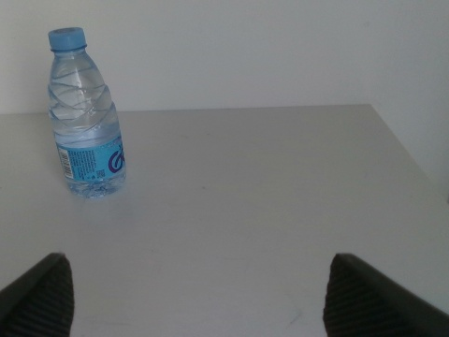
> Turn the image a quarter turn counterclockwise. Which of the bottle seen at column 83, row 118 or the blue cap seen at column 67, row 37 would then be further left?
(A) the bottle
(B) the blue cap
(B)
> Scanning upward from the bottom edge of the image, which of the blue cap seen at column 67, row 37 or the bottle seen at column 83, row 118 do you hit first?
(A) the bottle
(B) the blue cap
(A)
